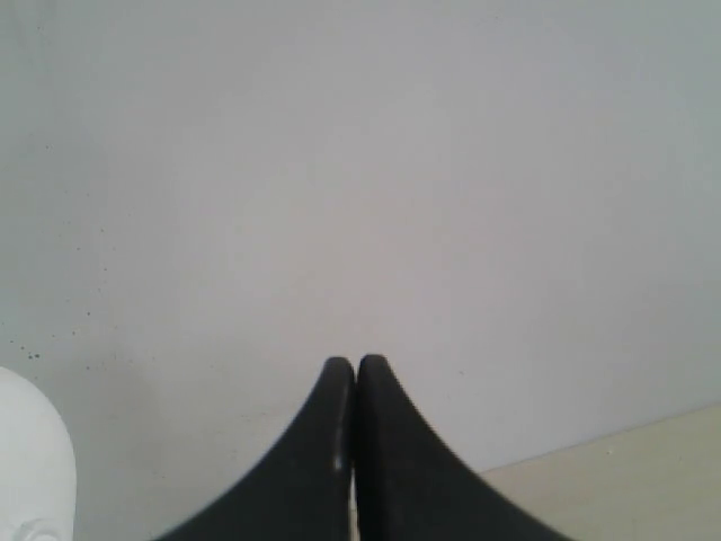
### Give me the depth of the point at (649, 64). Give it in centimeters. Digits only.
61.3

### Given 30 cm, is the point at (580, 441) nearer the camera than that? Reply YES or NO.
NO

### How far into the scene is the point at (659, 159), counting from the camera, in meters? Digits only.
0.620

